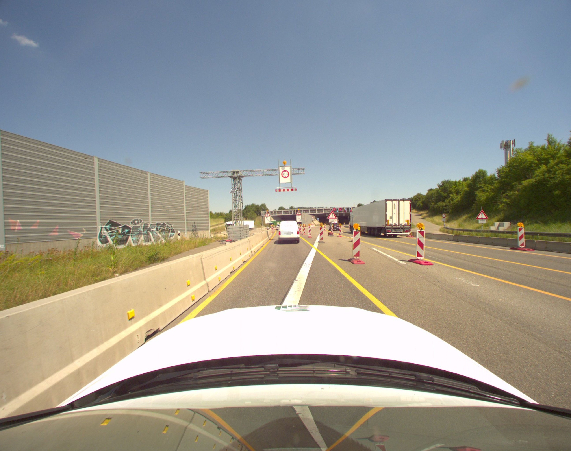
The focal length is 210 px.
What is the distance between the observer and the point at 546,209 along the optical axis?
75.8ft

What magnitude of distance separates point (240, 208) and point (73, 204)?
36.7 feet

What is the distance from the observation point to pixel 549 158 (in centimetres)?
2722

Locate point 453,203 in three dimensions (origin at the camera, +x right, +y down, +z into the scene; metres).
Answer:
(48.14, -5.89, 62.62)

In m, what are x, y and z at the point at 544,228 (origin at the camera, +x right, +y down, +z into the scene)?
(22.54, 0.38, 18.92)

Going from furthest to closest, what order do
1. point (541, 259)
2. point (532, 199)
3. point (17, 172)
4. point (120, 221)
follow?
point (532, 199)
point (120, 221)
point (17, 172)
point (541, 259)

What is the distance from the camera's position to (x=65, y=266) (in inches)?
268

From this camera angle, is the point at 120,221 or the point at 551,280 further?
the point at 120,221

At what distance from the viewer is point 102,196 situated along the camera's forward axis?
535 inches

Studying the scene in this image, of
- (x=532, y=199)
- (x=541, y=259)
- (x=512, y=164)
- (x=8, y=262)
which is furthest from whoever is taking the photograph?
(x=512, y=164)

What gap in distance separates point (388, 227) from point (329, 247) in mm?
10894

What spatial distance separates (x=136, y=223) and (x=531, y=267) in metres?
21.7

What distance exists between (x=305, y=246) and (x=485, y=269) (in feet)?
30.4

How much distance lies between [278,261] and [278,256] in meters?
1.42

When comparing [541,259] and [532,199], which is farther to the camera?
[532,199]

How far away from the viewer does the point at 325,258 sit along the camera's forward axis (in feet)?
30.5

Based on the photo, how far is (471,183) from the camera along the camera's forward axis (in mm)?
50880

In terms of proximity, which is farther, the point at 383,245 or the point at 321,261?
the point at 383,245

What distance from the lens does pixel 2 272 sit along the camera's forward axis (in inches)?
242

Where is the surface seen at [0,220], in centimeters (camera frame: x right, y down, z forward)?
(-1257, -18, 930)

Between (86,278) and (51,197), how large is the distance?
8464 mm

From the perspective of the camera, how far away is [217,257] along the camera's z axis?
6112 mm

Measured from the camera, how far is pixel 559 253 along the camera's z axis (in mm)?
10586
